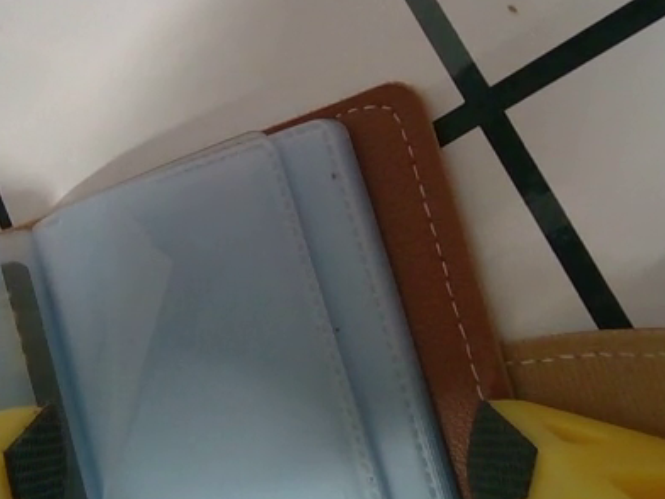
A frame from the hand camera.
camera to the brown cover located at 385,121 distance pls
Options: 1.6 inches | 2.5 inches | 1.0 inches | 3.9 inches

3.9 inches

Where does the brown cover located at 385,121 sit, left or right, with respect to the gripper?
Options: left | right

right

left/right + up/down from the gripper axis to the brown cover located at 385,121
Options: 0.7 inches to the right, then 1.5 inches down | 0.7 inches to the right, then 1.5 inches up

0.7 inches to the right, then 1.5 inches up

